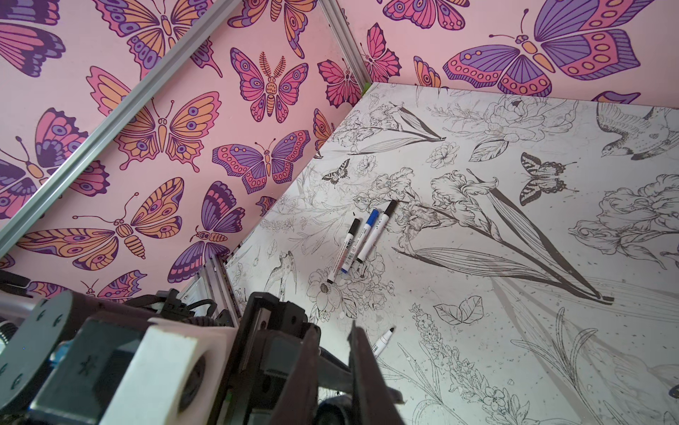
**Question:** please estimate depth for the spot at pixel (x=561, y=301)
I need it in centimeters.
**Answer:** Approximately 29.4 cm

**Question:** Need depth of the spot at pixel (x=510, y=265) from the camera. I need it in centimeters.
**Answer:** Approximately 33.9 cm

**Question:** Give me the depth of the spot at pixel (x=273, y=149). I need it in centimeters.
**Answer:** Approximately 73.2 cm

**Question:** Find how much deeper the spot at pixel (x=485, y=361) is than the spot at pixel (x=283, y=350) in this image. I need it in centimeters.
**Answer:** Approximately 16.3 cm

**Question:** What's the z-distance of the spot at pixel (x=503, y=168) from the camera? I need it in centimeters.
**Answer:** Approximately 41.1 cm

